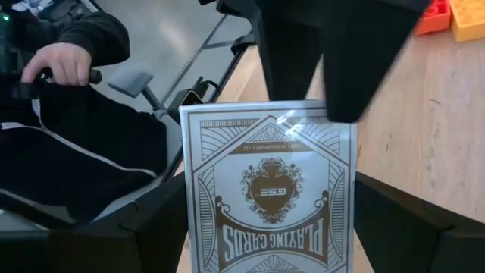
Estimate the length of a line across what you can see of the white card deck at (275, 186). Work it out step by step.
Physical size ≈ 6.3 cm
Edges: (187, 186), (352, 186)
Size in the image = 352 - 187 = 165 px
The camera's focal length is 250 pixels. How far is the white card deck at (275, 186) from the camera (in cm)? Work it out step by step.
Depth = focal length × physical size / size in the image = 250 × 6.3 / 165 = 9.5 cm
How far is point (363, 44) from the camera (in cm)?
7.1
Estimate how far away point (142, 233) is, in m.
0.062
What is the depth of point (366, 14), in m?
0.068
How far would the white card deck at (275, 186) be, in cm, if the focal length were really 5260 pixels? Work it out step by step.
Depth = focal length × physical size / size in the image = 5260 × 6.3 / 165 = 200.8 cm
